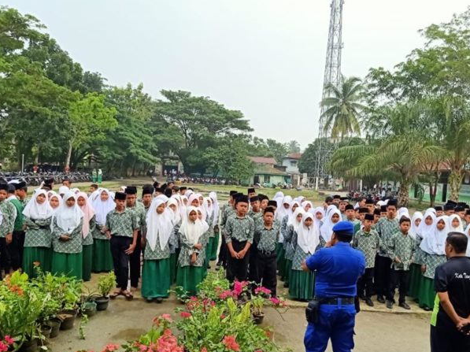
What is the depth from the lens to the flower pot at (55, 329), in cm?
436.3
